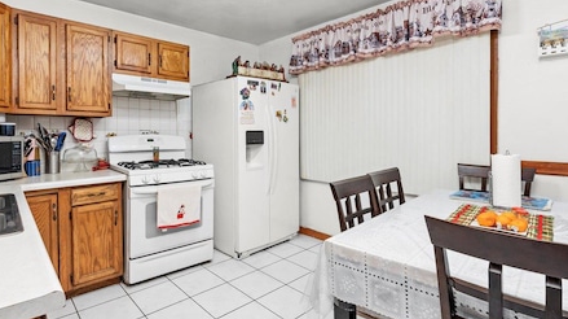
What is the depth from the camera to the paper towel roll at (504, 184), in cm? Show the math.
Edges: (506, 153), (507, 208)
True size across the line of sight: about 27.6 cm
Size in the image = sqrt((507 - 506)^2 + (208 - 153)^2) = 55 px
Focal length: about 320 px
Depth = focal length * true size / size in the image = 320 * 27.6 / 55 = 160.6 cm
